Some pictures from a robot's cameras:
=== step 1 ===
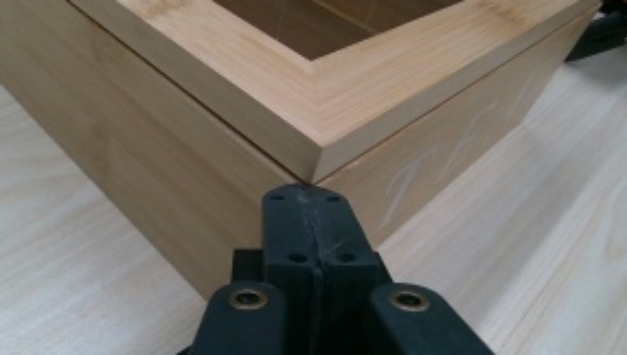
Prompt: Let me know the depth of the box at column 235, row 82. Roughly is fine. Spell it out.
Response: one hundred eleven millimetres

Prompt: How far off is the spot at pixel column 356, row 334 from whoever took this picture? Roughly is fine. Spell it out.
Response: seventy-nine millimetres

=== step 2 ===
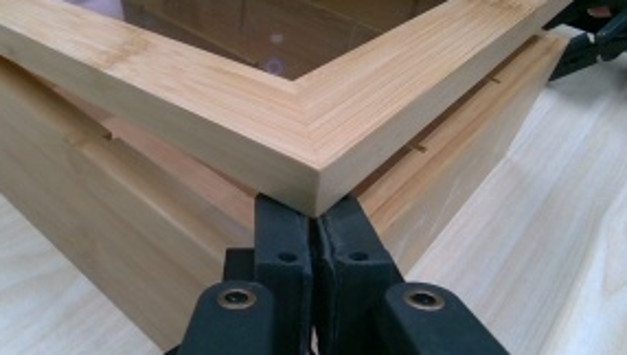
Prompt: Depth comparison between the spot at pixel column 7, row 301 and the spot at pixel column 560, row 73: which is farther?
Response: the spot at pixel column 560, row 73

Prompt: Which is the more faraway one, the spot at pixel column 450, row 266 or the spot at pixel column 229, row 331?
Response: the spot at pixel column 450, row 266

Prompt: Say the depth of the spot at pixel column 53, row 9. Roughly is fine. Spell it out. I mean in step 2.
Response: one hundred forty-two millimetres

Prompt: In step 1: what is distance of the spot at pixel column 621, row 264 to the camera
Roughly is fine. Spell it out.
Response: two hundred thirty millimetres

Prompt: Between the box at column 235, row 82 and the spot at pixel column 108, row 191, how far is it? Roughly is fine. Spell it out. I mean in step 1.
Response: ninety-nine millimetres

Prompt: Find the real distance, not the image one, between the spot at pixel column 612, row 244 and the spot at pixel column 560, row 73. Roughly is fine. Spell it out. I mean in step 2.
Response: one hundred sixty-four millimetres

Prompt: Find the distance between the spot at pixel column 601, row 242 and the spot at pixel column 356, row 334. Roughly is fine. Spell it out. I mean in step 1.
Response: two hundred four millimetres

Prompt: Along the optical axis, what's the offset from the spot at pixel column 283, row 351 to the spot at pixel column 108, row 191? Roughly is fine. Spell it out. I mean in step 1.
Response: one hundred twenty-one millimetres

